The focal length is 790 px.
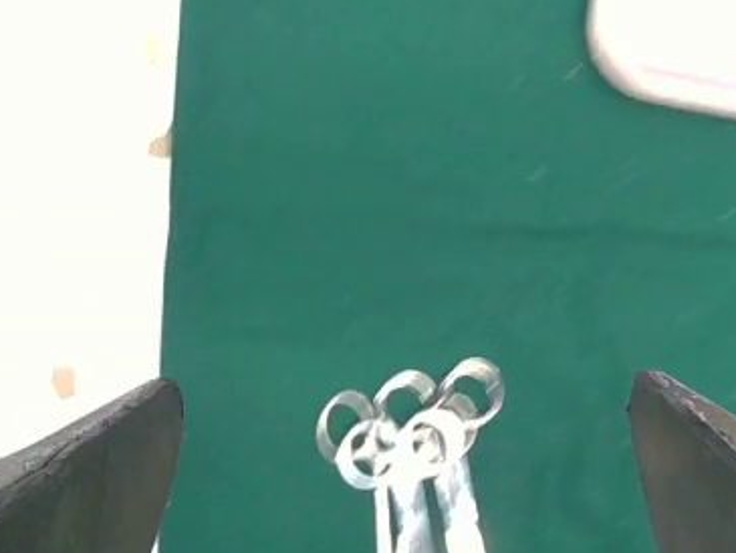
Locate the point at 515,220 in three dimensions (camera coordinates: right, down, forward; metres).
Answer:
(0.070, -0.026, 0.365)

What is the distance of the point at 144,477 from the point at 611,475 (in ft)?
0.915

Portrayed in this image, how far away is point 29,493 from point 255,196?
0.886 feet

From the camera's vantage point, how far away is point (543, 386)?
36.2 cm

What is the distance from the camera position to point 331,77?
36.5 centimetres

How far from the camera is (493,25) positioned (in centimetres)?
37.0

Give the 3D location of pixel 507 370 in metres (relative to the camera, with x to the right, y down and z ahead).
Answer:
(0.065, 0.043, 0.361)

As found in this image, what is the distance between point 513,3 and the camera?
371 millimetres

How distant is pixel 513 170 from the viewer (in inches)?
14.43

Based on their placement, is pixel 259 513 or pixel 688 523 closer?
pixel 688 523

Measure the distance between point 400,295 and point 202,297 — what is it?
0.288ft

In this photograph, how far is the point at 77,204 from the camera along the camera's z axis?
0.359 metres

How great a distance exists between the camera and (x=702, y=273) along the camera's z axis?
368 mm

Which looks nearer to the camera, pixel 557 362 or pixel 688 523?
pixel 688 523

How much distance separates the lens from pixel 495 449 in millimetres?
359

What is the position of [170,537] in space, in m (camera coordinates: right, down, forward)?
(-0.084, 0.113, 0.352)

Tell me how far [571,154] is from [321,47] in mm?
128

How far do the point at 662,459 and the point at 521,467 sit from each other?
0.794ft

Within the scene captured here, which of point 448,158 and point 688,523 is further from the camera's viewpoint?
point 448,158

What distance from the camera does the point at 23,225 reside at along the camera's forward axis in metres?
0.359

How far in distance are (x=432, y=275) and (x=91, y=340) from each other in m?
0.152
